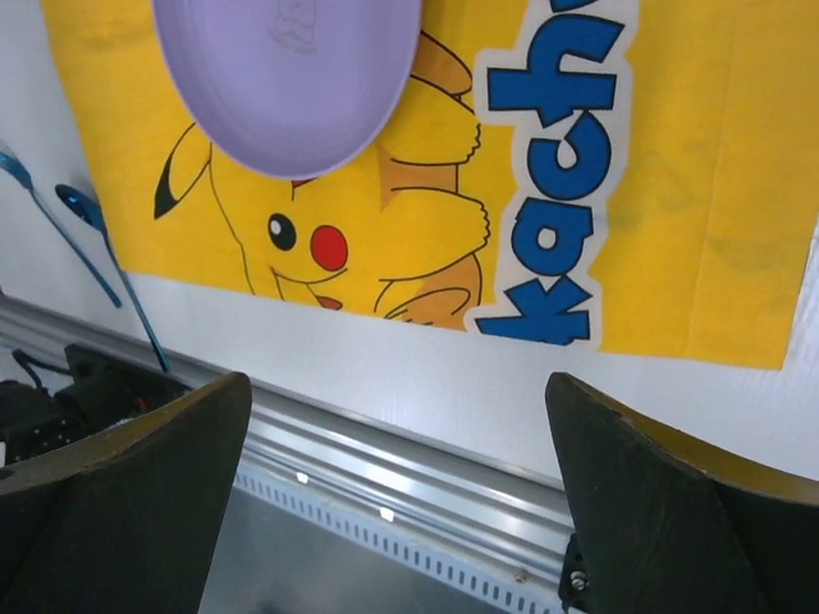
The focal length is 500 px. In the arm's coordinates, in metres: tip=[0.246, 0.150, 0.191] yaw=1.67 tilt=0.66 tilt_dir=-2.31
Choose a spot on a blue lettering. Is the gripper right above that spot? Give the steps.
Blue lettering: at (567, 220)
Where the gripper would land: (539, 243)
Offset right in the image ≈ 0.014 m
Offset up in the image ≈ 0.016 m
Image right, in the arm's axes = (cos(yaw), sin(yaw)) = (cos(1.67), sin(1.67)) = (-0.099, 0.995)
Image up, in the arm's axes = (-sin(yaw), cos(yaw)) = (-0.995, -0.099)
Move = offset right × image right + offset up × image up = 0.014 × (-0.099, 0.995) + 0.016 × (-0.995, -0.099) = (-0.017, 0.012) m
Target = tip + move = (0.246, 0.150) + (-0.017, 0.012) = (0.229, 0.162) m
Distance to move = √((-0.017)² + 0.012²) = 0.021 m
Lined up (within 0.02 m)? 0.021 ≥ 0.02, so no
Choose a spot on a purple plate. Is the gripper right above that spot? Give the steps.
Purple plate: at (291, 83)
Where the gripper would land: (539, 243)
Offset right in the image ≈ -0.171 m
Offset up in the image ≈ 0.085 m
Image right, in the arm's axes = (cos(yaw), sin(yaw)) = (cos(1.67), sin(1.67)) = (-0.099, 0.995)
Image up, in the arm's axes = (-sin(yaw), cos(yaw)) = (-0.995, -0.099)
Move = offset right × image right + offset up × image up = -0.171 × (-0.099, 0.995) + 0.085 × (-0.995, -0.099) = (-0.068, -0.179) m
Target = tip + move = (0.246, 0.150) + (-0.068, -0.179) = (0.178, -0.029) m
Distance to move = √((-0.068)² + (-0.179)²) = 0.191 m
Lined up (within 0.02 m)? 0.191 ≥ 0.02, so no
